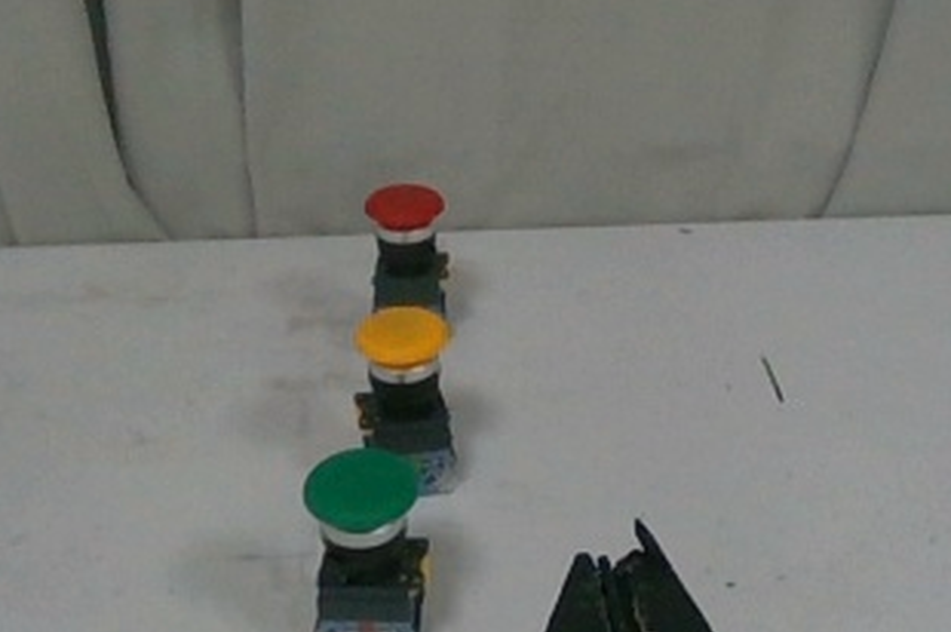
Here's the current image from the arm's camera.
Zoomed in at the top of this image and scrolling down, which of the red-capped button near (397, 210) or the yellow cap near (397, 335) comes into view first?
the red-capped button

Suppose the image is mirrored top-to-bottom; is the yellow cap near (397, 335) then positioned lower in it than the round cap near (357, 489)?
yes

